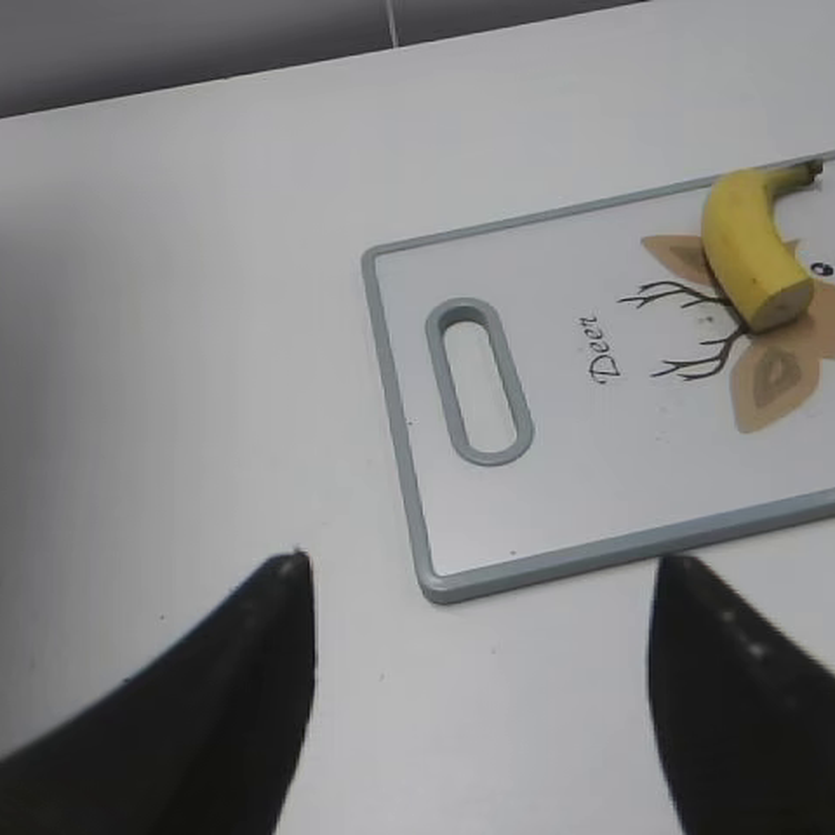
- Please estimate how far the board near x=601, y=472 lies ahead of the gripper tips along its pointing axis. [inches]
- 9.8 in
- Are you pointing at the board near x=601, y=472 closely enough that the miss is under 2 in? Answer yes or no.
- No
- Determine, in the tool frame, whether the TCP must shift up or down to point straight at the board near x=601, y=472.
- Down
